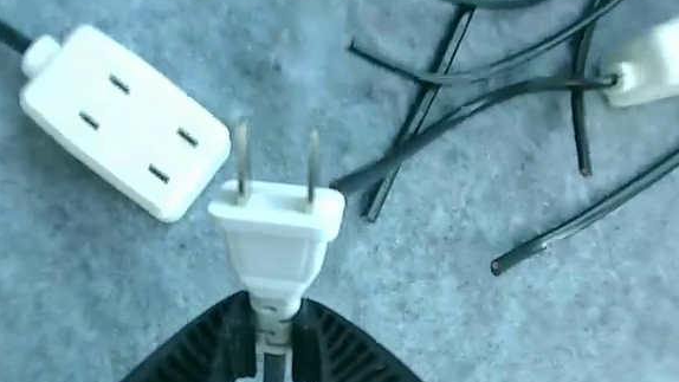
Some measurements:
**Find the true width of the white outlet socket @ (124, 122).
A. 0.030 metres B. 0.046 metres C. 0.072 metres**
A

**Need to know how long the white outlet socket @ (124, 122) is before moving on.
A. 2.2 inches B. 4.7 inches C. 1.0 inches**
A

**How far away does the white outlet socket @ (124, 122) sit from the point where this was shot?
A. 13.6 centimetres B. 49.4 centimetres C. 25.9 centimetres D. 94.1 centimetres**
A

